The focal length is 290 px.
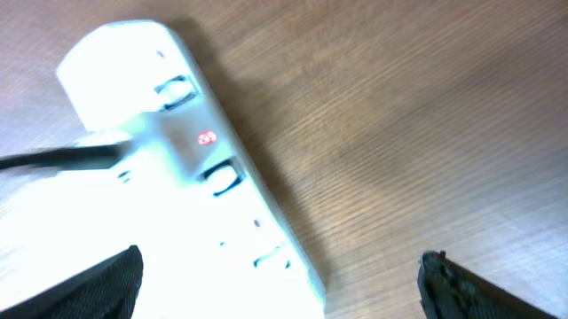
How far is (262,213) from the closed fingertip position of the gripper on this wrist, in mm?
67

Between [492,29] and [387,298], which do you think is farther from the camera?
[387,298]

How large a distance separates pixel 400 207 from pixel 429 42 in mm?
92

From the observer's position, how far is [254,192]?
162 millimetres

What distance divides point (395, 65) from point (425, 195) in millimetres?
74

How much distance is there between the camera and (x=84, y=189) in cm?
20.6

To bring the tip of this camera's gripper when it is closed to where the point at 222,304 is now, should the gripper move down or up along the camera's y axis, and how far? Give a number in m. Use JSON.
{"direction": "down", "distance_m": 0.051}

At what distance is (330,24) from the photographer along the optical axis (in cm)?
16.4

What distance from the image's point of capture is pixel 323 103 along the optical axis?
0.168 meters

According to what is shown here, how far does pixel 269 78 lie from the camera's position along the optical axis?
0.173m

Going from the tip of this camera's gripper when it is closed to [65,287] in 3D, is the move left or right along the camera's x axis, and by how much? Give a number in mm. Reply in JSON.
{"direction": "left", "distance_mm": 49}

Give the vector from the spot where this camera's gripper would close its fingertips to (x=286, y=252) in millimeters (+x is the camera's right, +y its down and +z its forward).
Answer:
(3, 18, 67)

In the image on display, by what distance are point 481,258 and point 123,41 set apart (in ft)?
0.766

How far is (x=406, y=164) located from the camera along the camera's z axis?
16.1cm

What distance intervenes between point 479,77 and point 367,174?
0.077 meters

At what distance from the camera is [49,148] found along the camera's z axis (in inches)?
8.24

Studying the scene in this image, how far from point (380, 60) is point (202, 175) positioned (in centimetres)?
11.7

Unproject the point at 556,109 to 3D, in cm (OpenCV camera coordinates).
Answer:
(13.9, -2.5, 14.4)

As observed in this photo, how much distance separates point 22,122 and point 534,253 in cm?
34.2

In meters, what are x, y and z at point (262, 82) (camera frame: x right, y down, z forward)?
(-0.011, -0.046, 0.174)

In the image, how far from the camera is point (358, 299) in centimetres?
17.2

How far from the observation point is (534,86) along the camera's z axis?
0.478ft

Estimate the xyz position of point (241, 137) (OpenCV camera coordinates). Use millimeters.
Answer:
(-24, -13, 179)
